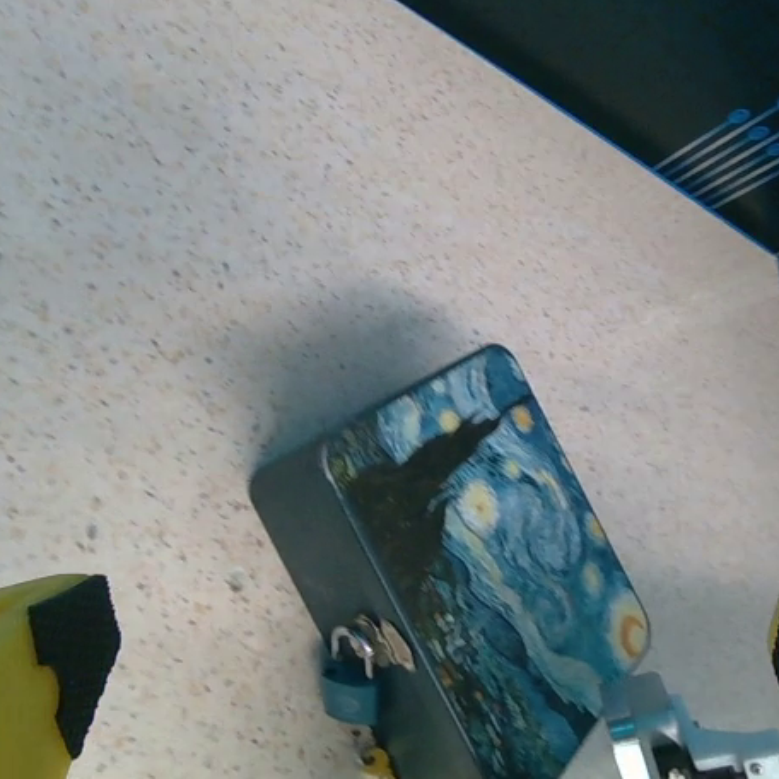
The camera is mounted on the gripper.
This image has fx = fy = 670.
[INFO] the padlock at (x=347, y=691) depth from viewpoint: 28.4 centimetres
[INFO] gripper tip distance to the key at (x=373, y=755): 25.4 centimetres
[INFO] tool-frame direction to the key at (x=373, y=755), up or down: down
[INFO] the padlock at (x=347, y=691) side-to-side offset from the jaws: left by 3.8 centimetres
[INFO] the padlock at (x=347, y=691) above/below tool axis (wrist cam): down by 18.0 centimetres
